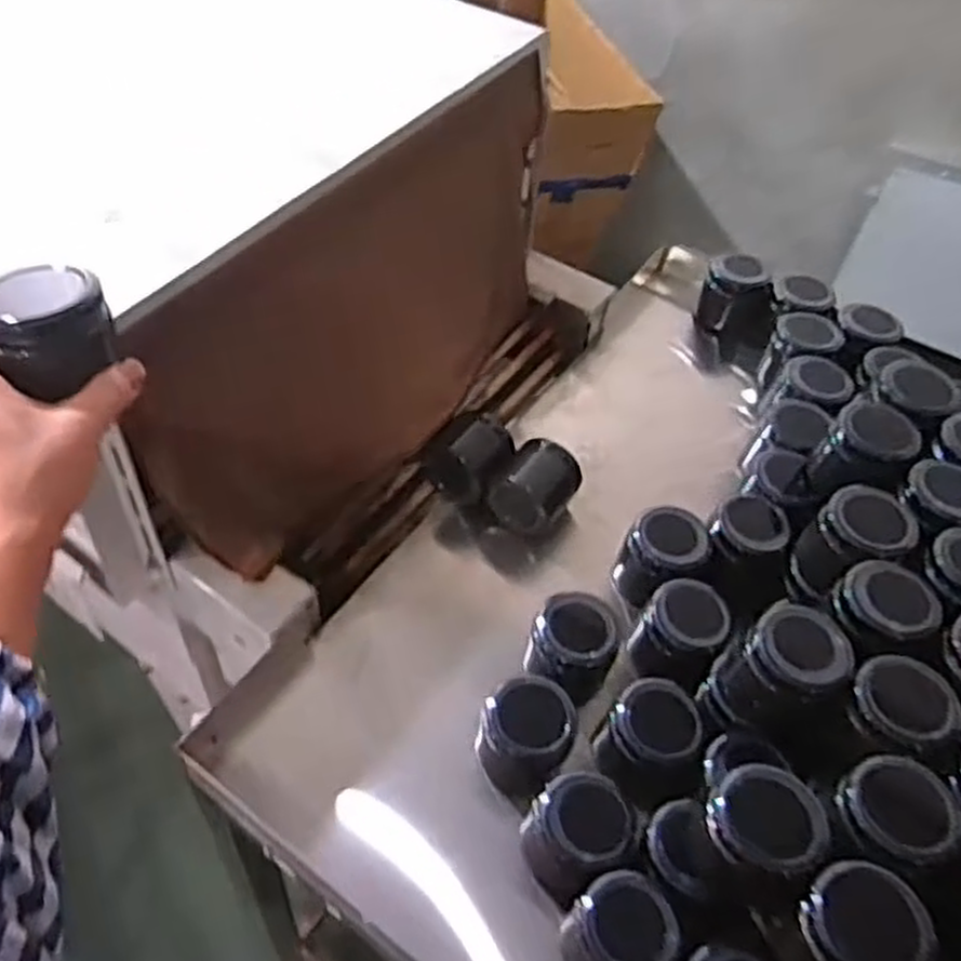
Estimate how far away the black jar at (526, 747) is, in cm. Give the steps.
Endpoints: (526, 674), (526, 804)
True size ≈ 9.6 cm
Size in pixels = 804 − 674 = 130 px
Focal length ≈ 860 px
Distance = focal length × true size / size in pixels = 860 × 9.6 / 130 = 63.5 cm
